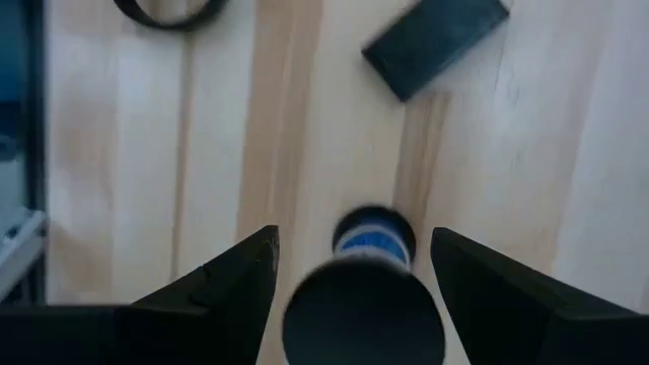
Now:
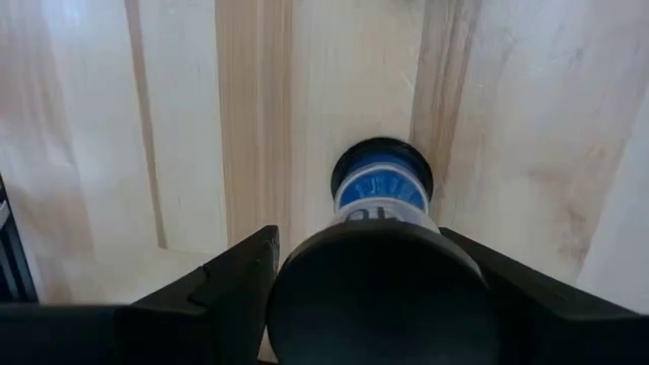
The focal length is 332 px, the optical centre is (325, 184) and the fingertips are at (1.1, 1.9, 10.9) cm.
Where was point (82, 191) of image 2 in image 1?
[113, 234]
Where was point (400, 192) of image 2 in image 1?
[387, 246]
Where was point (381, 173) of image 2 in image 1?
[373, 233]
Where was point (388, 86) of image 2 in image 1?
[375, 168]
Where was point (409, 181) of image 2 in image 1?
[395, 241]
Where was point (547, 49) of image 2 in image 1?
[495, 150]
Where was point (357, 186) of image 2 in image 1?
[353, 240]
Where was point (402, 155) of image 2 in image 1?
[390, 221]
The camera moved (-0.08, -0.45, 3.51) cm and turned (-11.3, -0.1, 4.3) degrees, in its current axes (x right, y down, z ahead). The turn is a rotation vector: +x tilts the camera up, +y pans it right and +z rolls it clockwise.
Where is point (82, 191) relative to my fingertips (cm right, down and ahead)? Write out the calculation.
Same point in image 1: (113, 234)
Lens distortion: small
With the camera's turn undone = (113, 234) rotated by (11.3, 0.1, -4.3) degrees = (119, 184)
Disparity in x = 119 - 82 = 37 px
Pixels from centre = 119 - 325 = -206 px
Depth = (focal length × move right - pixels from centre × move ahead) / disparity = (332 × (-0.08) - (-206) × 3.51) / 37 = (-26.56 - (-723.06)) / 37 = 696.5 / 37 = 18.8 cm
Right of the camera = (x - centre x) × depth / focal length = (82 - 325) × 18.8 / 332 = -13.8 cm
Down from the camera = (y - centre y) × depth / focal length = (191 - 184) × 18.8 / 332 = 0.4 cm
Offset = (right, down, depth) - fingertips = (-13.8, 0.4, 18.8) - (1.1, 1.9, 10.9) = (-14.9, -1.5, 7.9) cm
Between the fingers? no
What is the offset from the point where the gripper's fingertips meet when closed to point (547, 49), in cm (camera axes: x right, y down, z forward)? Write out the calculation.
Same point in image 1: (495, 150)
Lens distortion: small
With the camera's turn undone = (495, 150) rotated by (11.3, 0.1, -4.3) degrees = (498, 68)
Disparity in x = 498 - 547 = -49 px
Pixels from centre = 498 - 325 = 173 px
Depth = (focal length × move right - pixels from centre × move ahead) / disparity = (332 × (-0.08) - 173 × 3.51) / (-49) = (-26.56 - 607.23) / (-49) = -633.79 / (-49) = 12.9 cm
Right of the camera ≈ 8.8 cm
Down from the camera ≈ -5.4 cm
Offset = (right, down, depth) - fingertips = (8.8, -5.4, 12.9) - (1.1, 1.9, 10.9) = (7.7, -7.3, 2.0) cm
Between the fingers? no
